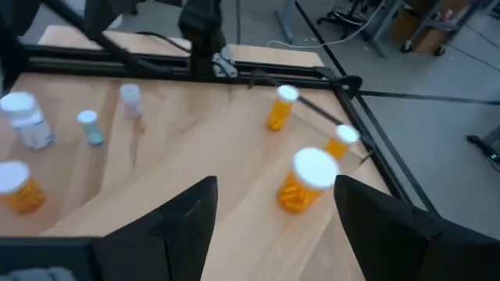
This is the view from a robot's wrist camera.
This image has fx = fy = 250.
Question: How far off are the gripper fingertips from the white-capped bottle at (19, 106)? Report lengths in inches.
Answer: 16.7 inches

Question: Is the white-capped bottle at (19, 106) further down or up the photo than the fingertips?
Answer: Up

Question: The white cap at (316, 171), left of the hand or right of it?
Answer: Right

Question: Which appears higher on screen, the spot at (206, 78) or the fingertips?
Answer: The spot at (206, 78)

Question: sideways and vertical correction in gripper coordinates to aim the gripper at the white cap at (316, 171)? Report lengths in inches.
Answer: Right: 2.0 inches / down: 2.0 inches

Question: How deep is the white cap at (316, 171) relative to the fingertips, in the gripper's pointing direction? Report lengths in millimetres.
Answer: 113 millimetres

